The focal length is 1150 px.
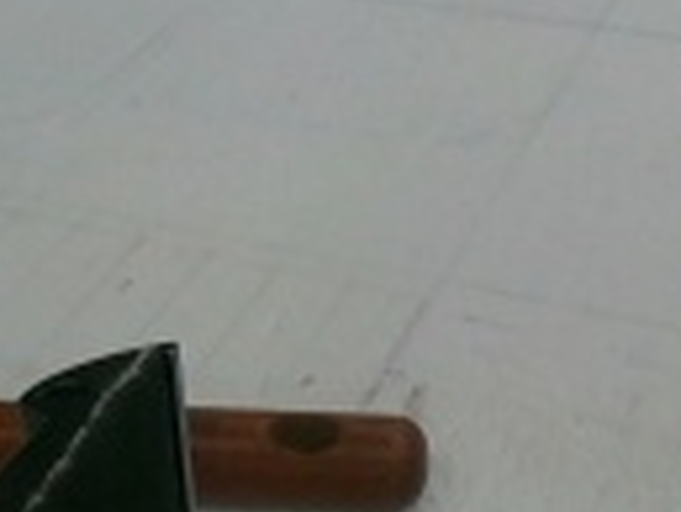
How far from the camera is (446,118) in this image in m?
0.32

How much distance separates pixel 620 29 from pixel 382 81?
0.246ft

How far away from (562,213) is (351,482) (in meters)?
0.10

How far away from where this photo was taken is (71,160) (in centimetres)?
33.1

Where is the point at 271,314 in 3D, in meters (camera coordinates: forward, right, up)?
(0.269, -0.015, -0.014)

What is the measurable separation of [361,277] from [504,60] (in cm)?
10.3

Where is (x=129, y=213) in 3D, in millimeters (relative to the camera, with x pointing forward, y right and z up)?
(308, -53, 10)

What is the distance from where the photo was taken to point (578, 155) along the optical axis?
30.1cm

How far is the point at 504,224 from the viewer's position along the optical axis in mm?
283

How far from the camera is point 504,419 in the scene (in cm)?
23.3

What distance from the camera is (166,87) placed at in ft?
1.17

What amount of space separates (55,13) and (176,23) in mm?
45

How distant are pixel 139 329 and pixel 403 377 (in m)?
0.07

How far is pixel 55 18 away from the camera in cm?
40.1

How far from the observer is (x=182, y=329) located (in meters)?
0.27

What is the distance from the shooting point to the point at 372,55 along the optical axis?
35.5 cm

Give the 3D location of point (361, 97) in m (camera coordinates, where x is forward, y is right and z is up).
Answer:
(0.338, 0.007, 0.045)

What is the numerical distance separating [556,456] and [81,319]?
0.388 ft
